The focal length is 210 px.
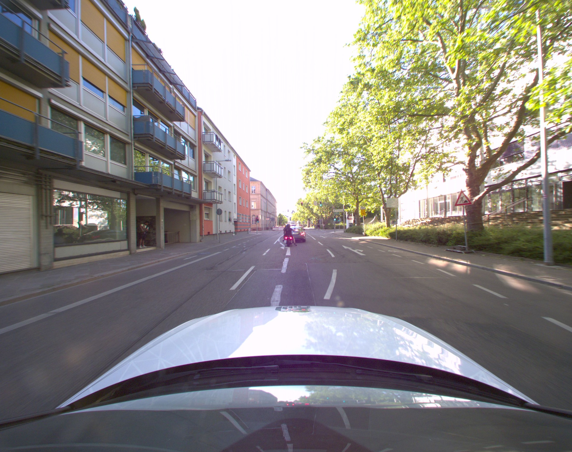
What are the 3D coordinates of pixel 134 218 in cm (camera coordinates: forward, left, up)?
(1178, 857, 35)

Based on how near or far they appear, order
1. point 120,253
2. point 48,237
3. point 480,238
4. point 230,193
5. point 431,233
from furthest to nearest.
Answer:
point 230,193 → point 431,233 → point 120,253 → point 480,238 → point 48,237

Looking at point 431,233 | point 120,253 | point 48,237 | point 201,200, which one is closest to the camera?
point 48,237

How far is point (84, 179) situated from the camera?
903 centimetres

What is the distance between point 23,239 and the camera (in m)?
7.07

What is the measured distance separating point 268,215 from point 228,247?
55458mm

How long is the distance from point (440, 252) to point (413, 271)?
17.8 ft

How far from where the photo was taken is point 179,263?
9634mm

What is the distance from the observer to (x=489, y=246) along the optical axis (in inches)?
374

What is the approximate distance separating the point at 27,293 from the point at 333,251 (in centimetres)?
1120

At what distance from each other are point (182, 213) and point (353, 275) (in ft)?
58.4

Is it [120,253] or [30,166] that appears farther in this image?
[120,253]

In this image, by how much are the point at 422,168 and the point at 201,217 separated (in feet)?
59.5

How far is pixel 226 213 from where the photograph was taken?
27523mm

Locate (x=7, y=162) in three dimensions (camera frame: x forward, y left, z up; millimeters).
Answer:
(6613, 8721, 1886)

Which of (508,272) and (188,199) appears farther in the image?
(188,199)

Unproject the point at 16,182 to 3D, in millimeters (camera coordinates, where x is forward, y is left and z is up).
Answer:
(6893, 8811, 1354)

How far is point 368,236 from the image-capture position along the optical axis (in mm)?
23658

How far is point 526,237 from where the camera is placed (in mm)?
8516

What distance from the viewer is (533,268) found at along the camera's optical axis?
6.82m

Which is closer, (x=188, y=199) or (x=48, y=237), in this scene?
(x=48, y=237)

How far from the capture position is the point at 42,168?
24.5ft

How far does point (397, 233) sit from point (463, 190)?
8.65m
